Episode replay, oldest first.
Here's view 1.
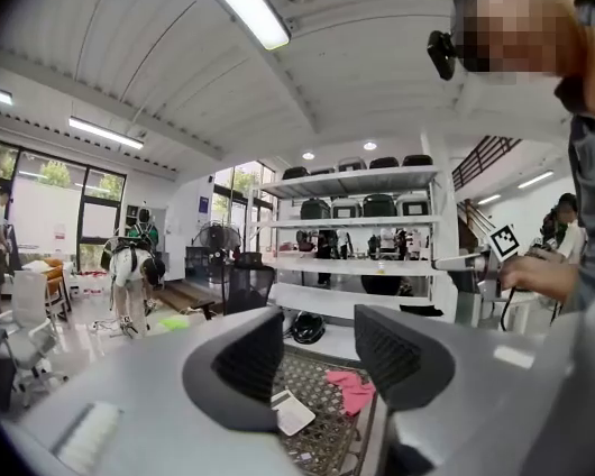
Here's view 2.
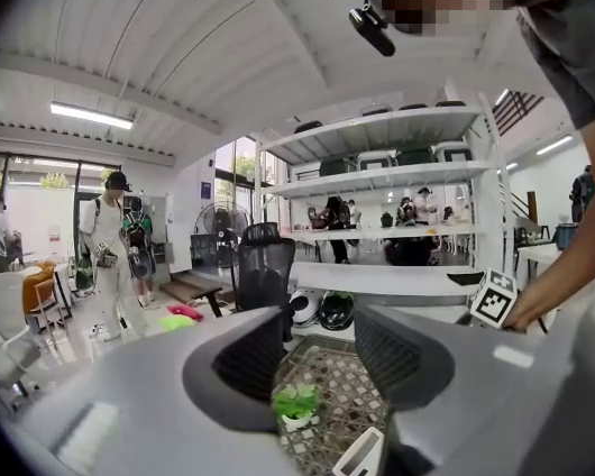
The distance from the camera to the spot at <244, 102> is 196 cm.
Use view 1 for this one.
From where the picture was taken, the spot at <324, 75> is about 125 cm away.
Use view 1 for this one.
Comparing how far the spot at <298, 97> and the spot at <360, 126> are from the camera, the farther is the spot at <360, 126>.
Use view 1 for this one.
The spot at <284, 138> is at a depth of 228 cm.
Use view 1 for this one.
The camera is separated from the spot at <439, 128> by 136 cm.
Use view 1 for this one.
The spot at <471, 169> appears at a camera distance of 338 cm.
